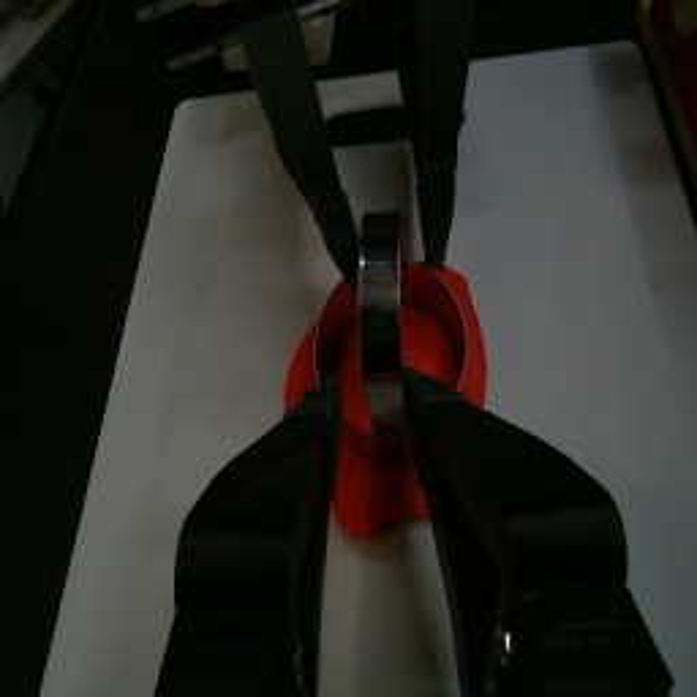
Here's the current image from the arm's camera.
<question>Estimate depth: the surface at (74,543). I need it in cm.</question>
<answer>The surface at (74,543) sits about 18.1 cm away.</answer>
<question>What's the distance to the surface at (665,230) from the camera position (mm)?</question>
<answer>Around 193 mm.</answer>
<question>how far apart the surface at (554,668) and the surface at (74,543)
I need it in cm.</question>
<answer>approx 19.1 cm</answer>
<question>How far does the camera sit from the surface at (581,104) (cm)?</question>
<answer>22.6 cm from the camera.</answer>
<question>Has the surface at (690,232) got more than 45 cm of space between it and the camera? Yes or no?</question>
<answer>no</answer>
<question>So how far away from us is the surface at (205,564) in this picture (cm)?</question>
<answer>Close to 7.0 cm.</answer>
